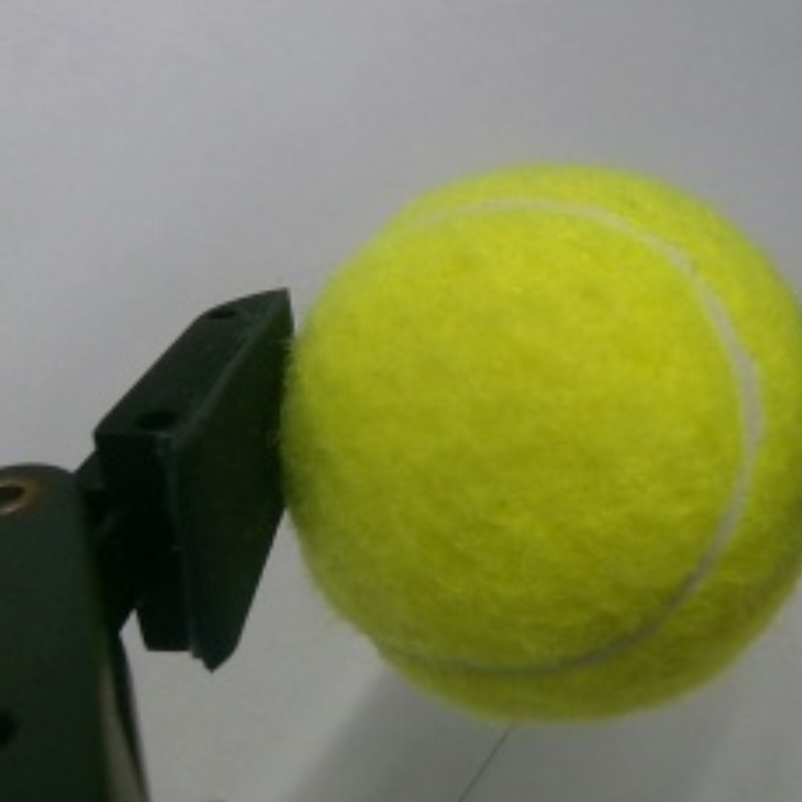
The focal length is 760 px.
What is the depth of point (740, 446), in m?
0.081
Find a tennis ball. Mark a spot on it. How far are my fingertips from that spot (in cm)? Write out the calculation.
Where the fingertips would meet: pixel (530, 376), depth: about 10.8 cm
Tennis ball: pixel (555, 425), depth: about 7.9 cm
Forward = object depth - fingertip depth = 7.9 - 10.8 = -2.9 cm
Right of the fingertips: about 0.1 cm
Down from the fingertips: about 0.6 cm
Distance = sqrt(forward^2 + right^2 + down^2) = sqrt((-2.9)^2 + 0.1^2 + 0.6^2) = 3.0 cm
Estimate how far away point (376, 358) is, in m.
0.086
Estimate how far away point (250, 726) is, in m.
0.162
